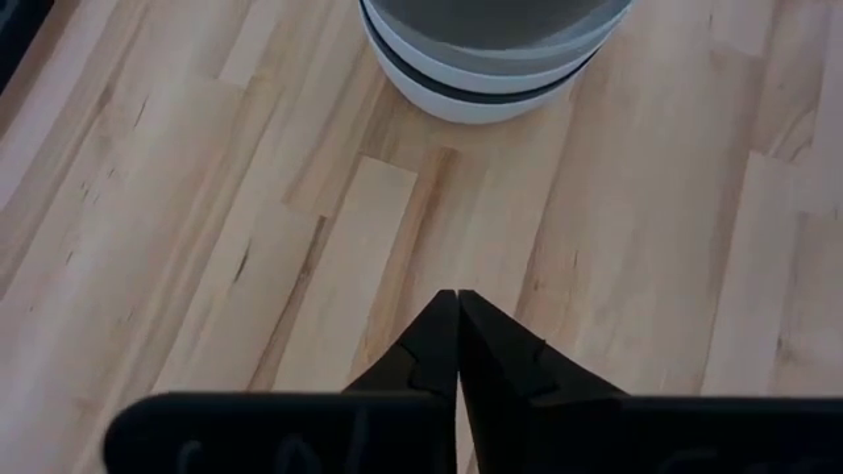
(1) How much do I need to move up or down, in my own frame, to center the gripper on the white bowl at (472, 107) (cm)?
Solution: Up by 4.4 centimetres
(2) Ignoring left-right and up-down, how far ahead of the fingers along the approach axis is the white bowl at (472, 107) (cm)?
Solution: 17.0 centimetres
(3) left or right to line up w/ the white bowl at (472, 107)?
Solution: Right
